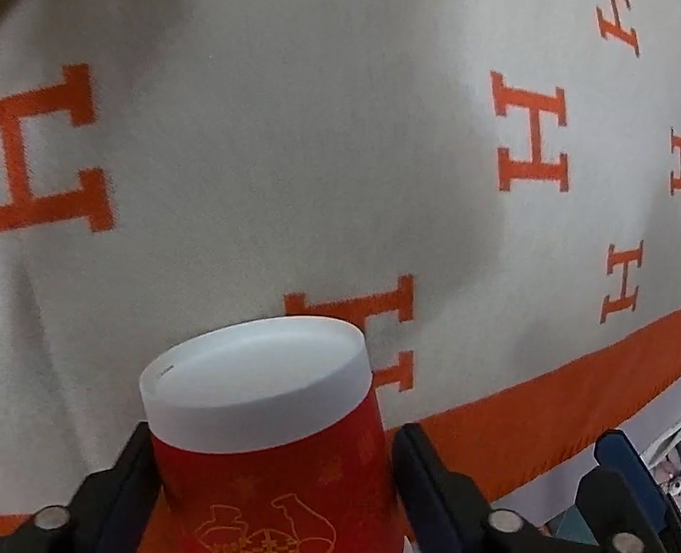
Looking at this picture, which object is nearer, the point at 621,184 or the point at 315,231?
the point at 315,231

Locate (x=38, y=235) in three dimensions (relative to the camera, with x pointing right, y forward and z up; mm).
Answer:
(-73, 91, 12)

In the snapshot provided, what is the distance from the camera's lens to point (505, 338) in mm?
174

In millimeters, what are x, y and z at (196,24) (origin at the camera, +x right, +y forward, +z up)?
(-34, 96, 65)

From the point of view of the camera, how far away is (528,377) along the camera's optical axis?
0.19 metres

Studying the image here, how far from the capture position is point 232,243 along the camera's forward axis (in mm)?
115

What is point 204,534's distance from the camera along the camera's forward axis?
0.08m

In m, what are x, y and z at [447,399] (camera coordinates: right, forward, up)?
(0.043, 0.168, -0.047)

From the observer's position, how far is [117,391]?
0.11m

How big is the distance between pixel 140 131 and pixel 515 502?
0.26m

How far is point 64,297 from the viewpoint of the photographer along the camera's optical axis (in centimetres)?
9.8

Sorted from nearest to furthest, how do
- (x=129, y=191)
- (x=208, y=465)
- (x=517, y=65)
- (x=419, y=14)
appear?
1. (x=208, y=465)
2. (x=129, y=191)
3. (x=419, y=14)
4. (x=517, y=65)

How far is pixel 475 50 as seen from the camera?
0.443 ft

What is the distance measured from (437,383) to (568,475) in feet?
0.56

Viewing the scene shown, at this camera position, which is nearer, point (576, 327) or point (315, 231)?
point (315, 231)

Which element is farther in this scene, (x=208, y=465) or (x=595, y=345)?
(x=595, y=345)

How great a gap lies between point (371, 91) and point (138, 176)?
0.227 feet

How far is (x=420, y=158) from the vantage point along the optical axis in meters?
0.14

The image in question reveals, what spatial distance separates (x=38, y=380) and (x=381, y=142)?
11.9 cm

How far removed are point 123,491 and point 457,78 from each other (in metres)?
0.15

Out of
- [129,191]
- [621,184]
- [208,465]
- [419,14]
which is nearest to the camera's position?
[208,465]

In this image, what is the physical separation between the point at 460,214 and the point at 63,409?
5.44 inches

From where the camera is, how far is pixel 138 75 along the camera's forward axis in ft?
0.31
